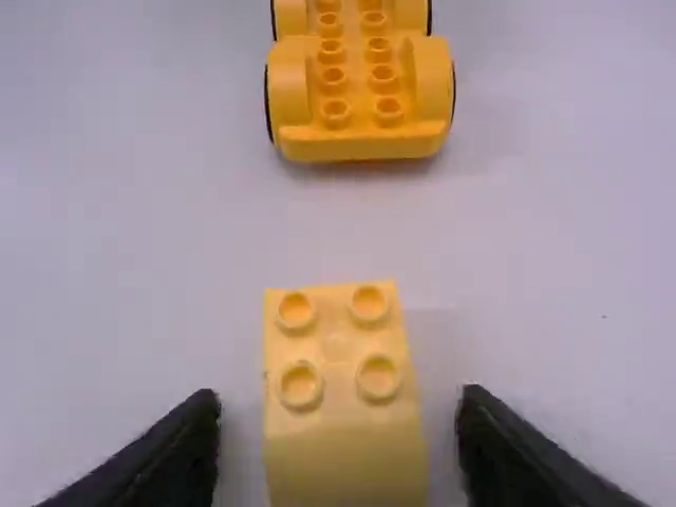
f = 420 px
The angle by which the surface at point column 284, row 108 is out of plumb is 37°.
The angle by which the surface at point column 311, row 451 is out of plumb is 63°.
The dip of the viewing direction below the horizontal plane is 58°.
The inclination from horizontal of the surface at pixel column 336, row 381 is 2°.
